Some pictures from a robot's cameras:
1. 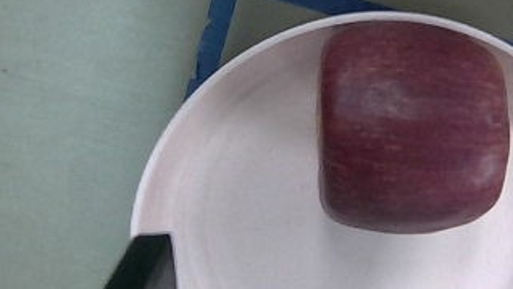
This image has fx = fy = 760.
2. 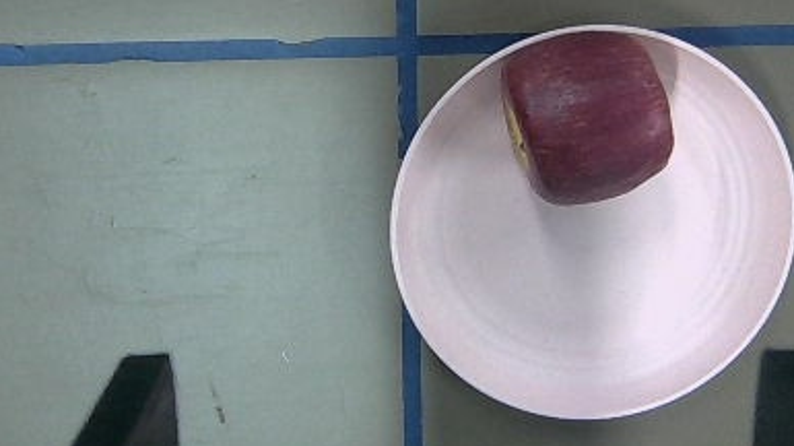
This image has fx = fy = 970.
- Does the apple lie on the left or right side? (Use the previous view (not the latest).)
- right
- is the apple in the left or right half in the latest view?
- right
